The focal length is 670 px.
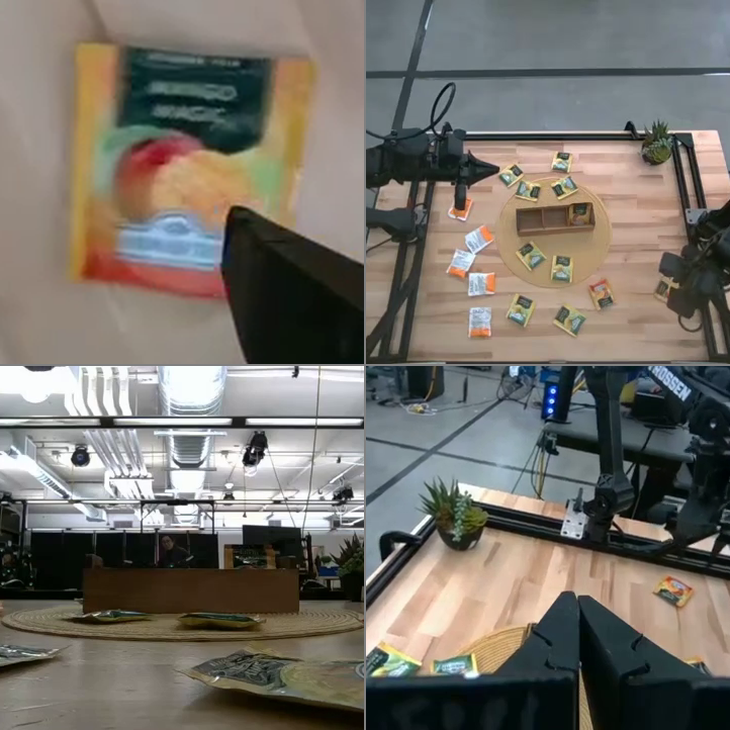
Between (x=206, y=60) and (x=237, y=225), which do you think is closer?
(x=237, y=225)

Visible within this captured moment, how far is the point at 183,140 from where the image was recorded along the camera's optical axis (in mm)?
202

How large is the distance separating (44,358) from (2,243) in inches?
1.77

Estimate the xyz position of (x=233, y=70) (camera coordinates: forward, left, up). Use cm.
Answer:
(19.5, -1.4, 3.1)

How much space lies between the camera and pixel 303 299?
8.8 cm

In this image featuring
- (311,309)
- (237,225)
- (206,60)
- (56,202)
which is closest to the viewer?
(311,309)

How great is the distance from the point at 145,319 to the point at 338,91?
94 millimetres

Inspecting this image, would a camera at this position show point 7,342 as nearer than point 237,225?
No

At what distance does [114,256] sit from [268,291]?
12.3 cm

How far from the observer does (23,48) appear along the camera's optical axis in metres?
0.198

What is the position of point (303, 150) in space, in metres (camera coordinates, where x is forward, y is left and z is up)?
(0.204, -0.033, 0.009)

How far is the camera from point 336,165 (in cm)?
20.6

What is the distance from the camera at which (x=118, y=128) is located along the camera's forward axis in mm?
202

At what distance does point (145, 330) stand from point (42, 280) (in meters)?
0.038

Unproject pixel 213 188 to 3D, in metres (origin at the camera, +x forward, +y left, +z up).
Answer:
(0.207, -0.008, -0.002)

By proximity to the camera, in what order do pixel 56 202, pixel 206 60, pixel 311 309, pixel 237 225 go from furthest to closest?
pixel 56 202 → pixel 206 60 → pixel 237 225 → pixel 311 309

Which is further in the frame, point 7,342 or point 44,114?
point 7,342

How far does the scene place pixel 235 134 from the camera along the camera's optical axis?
201mm

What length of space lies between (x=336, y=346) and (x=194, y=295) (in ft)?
0.451

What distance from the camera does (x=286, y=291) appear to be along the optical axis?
0.092m

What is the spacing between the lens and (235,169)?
0.205m

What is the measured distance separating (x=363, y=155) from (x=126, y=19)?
7.7 cm

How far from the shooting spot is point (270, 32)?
7.64 inches
